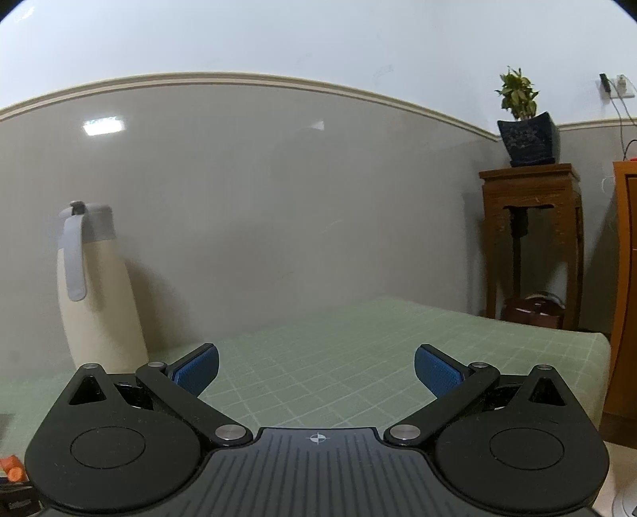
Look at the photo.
1. Estimate the distance that separates the spot at pixel (278, 391) and the potted plant at (526, 131). I need it in millimeters.
966 mm
2. Estimate the distance that separates the spot at pixel (336, 67) and the wooden stand at (493, 228). I need it in millimeters.
671 mm
3. Estimate the distance that separates the tabletop at (358, 346) and the spot at pixel (81, 347). I need it in millimeters.
416 mm
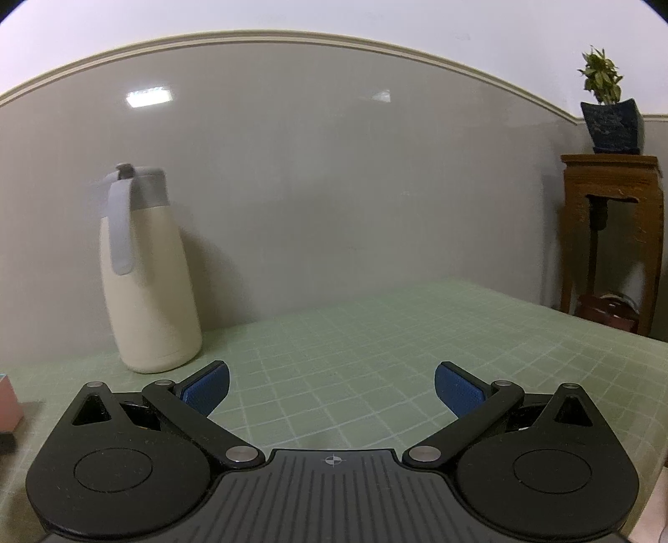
4. Estimate the distance that separates the spot at pixel (146, 173) and the spot at pixel (471, 188). I need it in millimeters.
663 mm
5. Estimate the distance that separates the spot at pixel (206, 191) and the spot at pixel (572, 245). I need it in millimeters.
948 mm
6. Estimate the distance that separates the spot at pixel (471, 132) and the spot at pixel (384, 224). I need it in millimeters.
349 mm
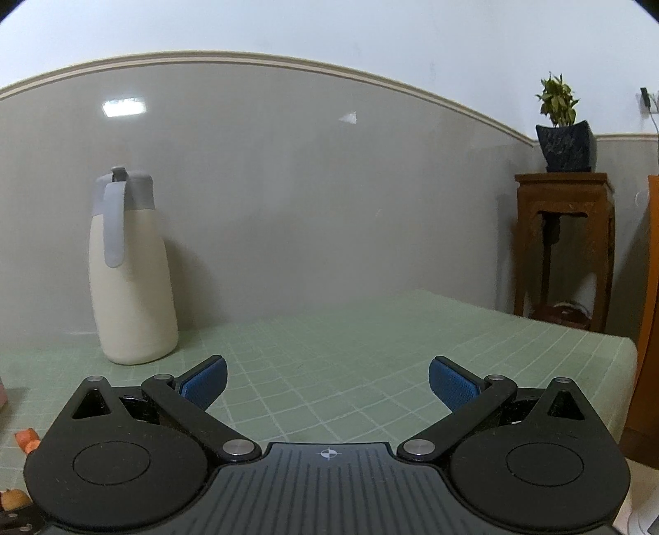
7. Estimate the distance that separates the plant at (559, 103) and the spot at pixel (491, 45). I need it in millimeters.
478 mm
8. Estimate the distance that separates the spot at pixel (122, 180) and the spot at pixel (509, 338). I need it in millimeters.
588 mm
9. Estimate the distance that separates the spot at pixel (398, 133) and the spot at pixel (566, 160). I need it in millimeters.
558 mm
